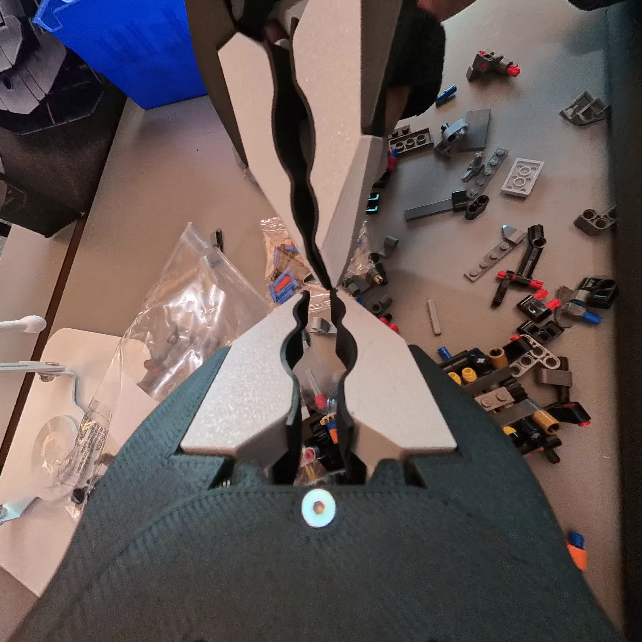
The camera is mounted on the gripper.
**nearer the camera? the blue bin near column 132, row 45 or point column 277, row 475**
point column 277, row 475

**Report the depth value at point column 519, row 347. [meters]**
0.141 meters

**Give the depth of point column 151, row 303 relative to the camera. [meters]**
0.260 meters

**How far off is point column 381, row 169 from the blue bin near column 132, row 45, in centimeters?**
32.0 centimeters

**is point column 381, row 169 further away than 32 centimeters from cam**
no

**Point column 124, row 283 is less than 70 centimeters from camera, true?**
yes

